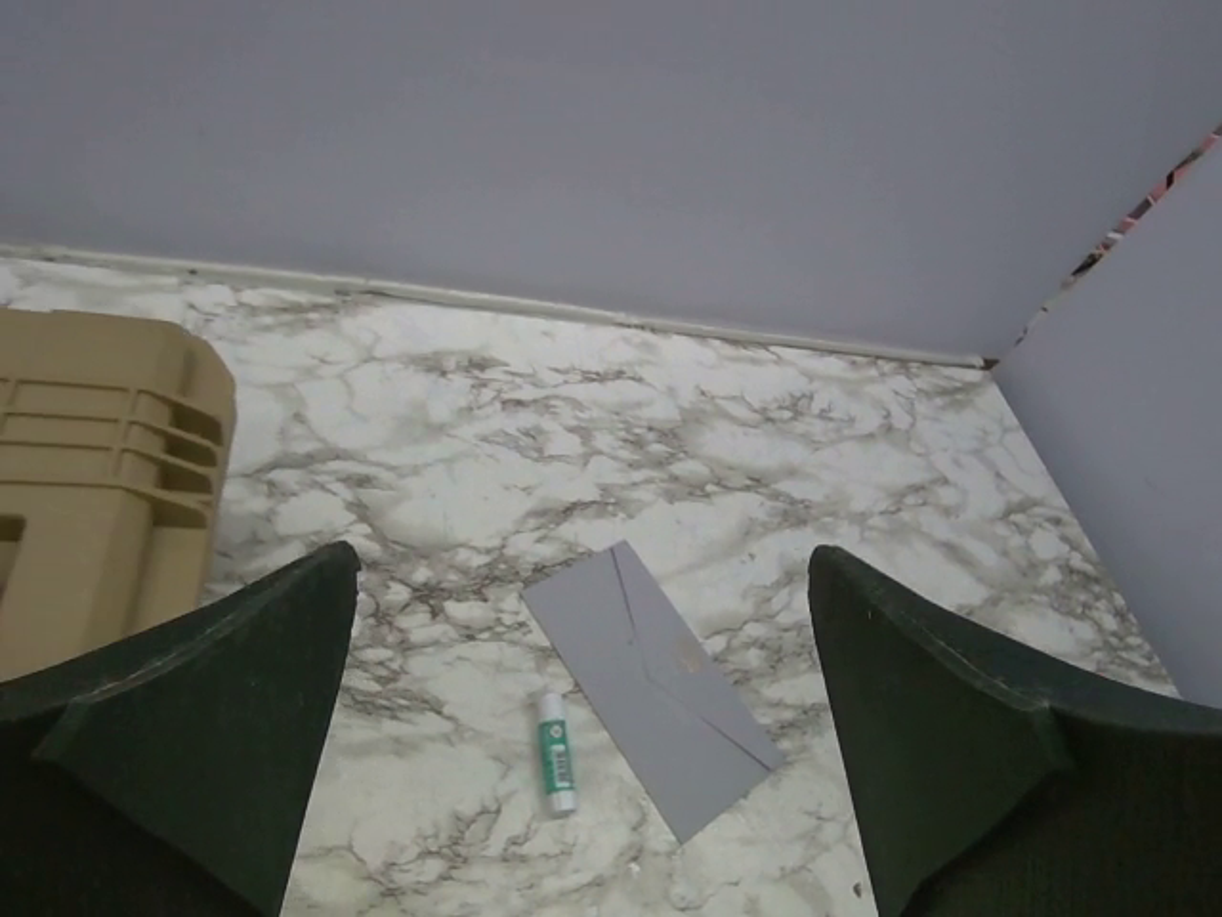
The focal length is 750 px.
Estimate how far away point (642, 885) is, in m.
0.500
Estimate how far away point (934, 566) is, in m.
0.763
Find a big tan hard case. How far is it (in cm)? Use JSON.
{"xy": [96, 461], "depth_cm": 32.6}
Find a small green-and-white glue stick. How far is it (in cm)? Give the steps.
Pixel: (556, 751)
Edges: (547, 690), (562, 815)
Size in the image = √((562 − 547)² + (815 − 690)²) = 126 px
Actual size ≈ 8.4 cm
Distance from the camera = focal length × actual size ÷ size in the image = 750 × 8.4 ÷ 126 = 50.0 cm
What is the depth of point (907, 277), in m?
0.893
